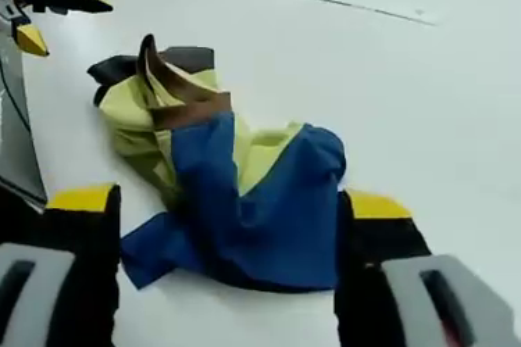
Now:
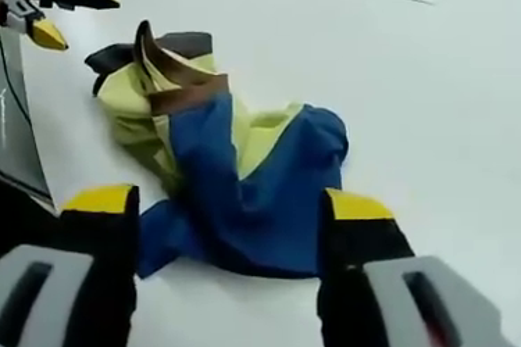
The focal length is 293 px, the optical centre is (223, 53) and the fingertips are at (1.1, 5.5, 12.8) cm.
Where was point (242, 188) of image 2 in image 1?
[241, 204]
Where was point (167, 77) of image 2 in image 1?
[170, 92]
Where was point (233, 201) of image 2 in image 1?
[233, 217]
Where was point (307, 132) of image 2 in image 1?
[306, 151]
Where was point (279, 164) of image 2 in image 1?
[278, 182]
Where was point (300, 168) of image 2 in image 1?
[299, 186]
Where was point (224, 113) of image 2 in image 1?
[226, 130]
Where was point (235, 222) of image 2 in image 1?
[234, 238]
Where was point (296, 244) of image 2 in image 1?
[294, 260]
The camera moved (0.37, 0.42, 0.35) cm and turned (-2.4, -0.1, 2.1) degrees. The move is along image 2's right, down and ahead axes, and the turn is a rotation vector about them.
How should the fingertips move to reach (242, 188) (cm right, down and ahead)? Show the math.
Same point in image 1: (241, 204)
Lens distortion: too large to triangulate
Depth by eye ≈ 16.9 cm
Right of the camera ≈ 1.2 cm
Down from the camera ≈ 8.4 cm
From the fingertips = (right, down, depth) - fingertips = (1.2, 8.4, 16.9) - (1.1, 5.5, 12.8) = (0.1, 2.9, 4.1) cm
Is that point where the fingertips would close? no
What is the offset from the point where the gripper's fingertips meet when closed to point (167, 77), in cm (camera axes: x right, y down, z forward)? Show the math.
Same point in image 1: (170, 92)
Lens distortion: small
Corrected for the turn = (170, 92) rotated by (2.4, 0.1, -2.1) degrees = (172, 81)
Parallax in x = 172 - 167 = 5 px, too small to triangulate
Depth by eye ≈ 24.4 cm
Right of the camera = (x - centre x) · depth / focal length = (167 - 223) · 24.4 / 293 = -4.7 cm
Down from the camera = (y - centre y) · depth / focal length = (77 - 53) · 24.4 / 293 = 2.0 cm
From the fingertips = (right, down, depth) - fingertips = (-4.7, 2.0, 24.4) - (1.1, 5.5, 12.8) = (-5.8, -3.5, 11.6) cm
Is that point where the fingertips would close? no
